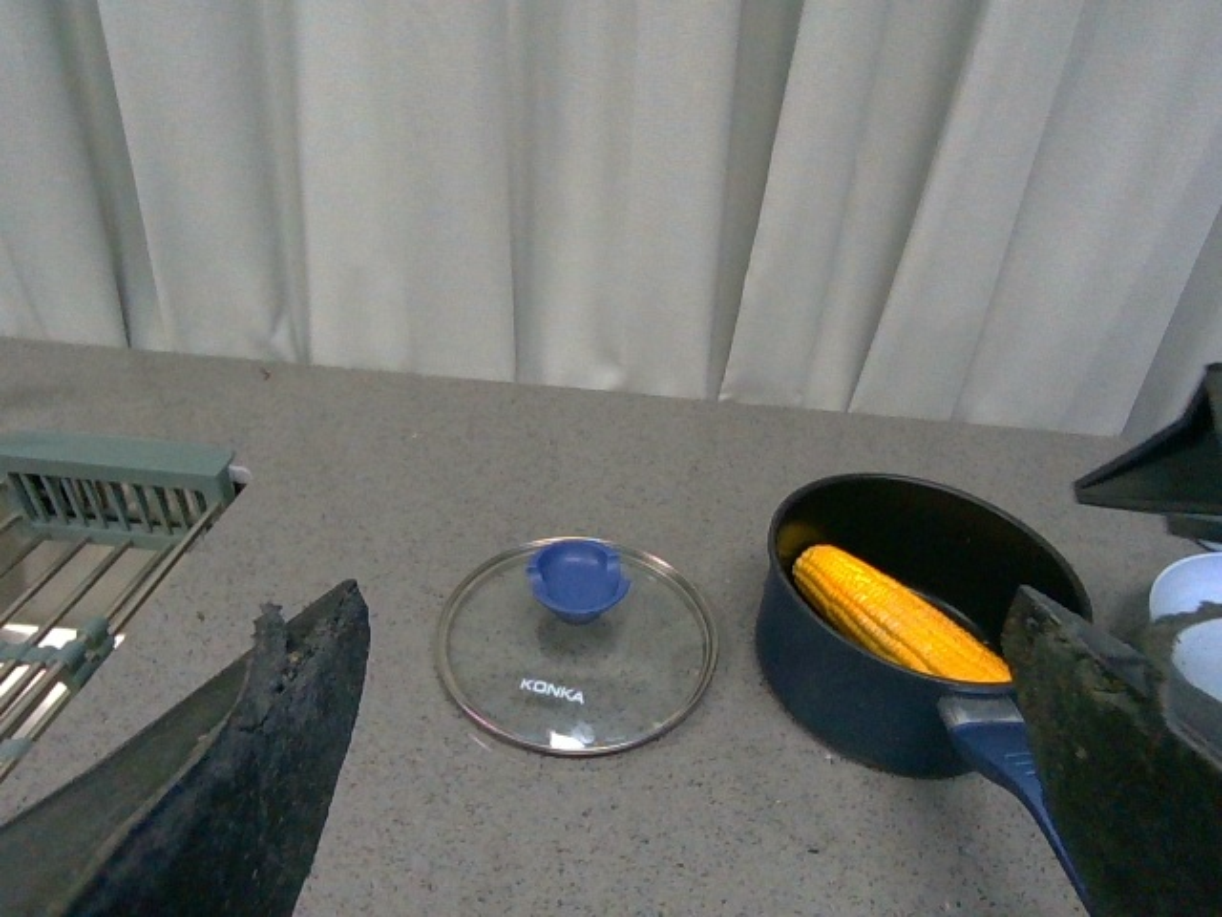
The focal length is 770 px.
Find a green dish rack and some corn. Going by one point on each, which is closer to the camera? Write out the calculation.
Green dish rack: pixel (107, 511), depth ≈ 62.3 cm
Corn: pixel (863, 602), depth ≈ 41.9 cm
Compare the depths: 41.9 < 62.3
Closer: corn
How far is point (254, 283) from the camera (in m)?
0.707
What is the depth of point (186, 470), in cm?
58.6
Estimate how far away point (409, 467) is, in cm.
61.2
